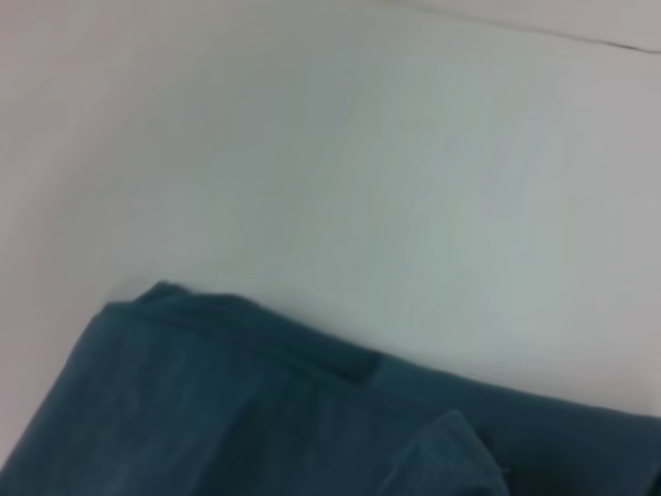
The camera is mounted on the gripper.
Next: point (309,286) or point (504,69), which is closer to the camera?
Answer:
Point (309,286)
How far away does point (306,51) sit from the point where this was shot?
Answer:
0.389 m
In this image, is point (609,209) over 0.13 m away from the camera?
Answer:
Yes
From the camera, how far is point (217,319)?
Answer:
0.294 m
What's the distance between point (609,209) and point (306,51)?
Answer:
0.202 m
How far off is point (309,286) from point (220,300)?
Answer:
0.044 m
